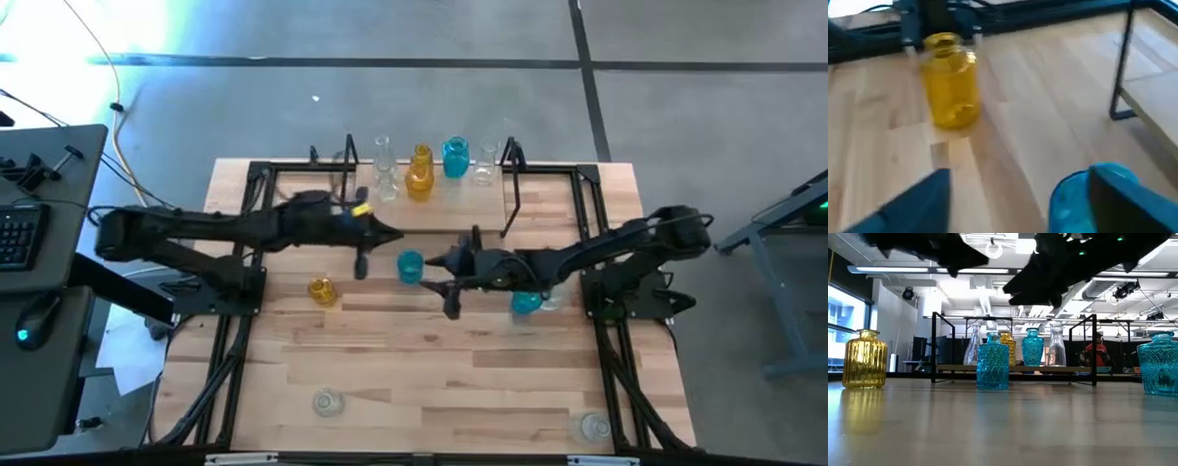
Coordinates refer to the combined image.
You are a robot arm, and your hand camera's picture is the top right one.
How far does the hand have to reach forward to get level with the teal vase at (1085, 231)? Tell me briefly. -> Something like 5.4 centimetres.
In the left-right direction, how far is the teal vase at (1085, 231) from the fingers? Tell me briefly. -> Should be 4.2 centimetres right.
